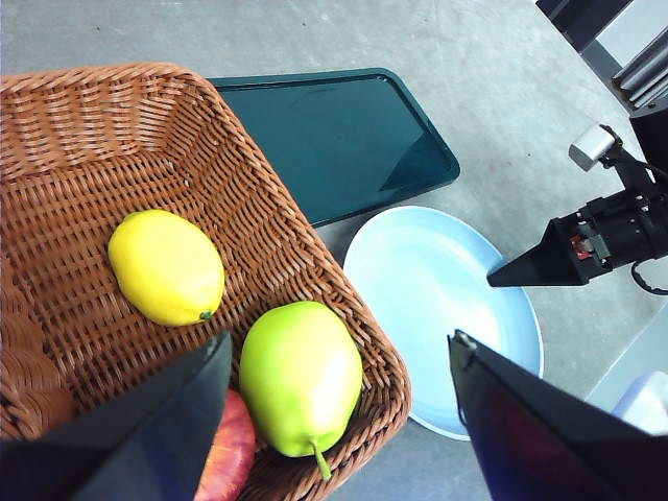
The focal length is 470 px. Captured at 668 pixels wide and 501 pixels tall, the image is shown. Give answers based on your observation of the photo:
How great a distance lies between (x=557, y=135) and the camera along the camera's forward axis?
0.693 m

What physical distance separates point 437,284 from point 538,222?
0.654 ft

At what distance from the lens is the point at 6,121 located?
0.285 m

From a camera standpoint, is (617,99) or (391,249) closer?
(391,249)

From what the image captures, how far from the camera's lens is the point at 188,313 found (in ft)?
0.886

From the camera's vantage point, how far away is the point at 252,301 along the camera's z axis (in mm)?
335

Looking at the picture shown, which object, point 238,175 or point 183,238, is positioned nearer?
point 183,238

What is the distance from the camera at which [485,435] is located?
0.095 metres

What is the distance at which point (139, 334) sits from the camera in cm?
29.2

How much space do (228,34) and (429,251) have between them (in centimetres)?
29.6

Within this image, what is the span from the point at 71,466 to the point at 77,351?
0.251 meters

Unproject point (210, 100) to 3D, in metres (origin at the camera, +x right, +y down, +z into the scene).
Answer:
(-0.095, -0.108, 0.343)

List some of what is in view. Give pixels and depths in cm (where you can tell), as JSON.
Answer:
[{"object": "plate", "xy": [438, 303], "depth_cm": 42.6}, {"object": "yellow lemon", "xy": [165, 266], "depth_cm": 26.9}, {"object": "red apple", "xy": [224, 450], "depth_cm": 5.6}, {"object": "flat black tray", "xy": [334, 137], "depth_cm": 47.1}, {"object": "brown wicker basket", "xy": [262, 199], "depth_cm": 33.0}, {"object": "green apple", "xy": [301, 377]}]

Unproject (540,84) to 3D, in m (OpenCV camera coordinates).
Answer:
(0.313, -0.264, 0.752)

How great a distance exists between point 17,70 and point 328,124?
26.0cm

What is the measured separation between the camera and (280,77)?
0.476m

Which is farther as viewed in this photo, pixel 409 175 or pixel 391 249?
pixel 409 175

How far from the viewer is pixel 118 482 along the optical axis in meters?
0.052
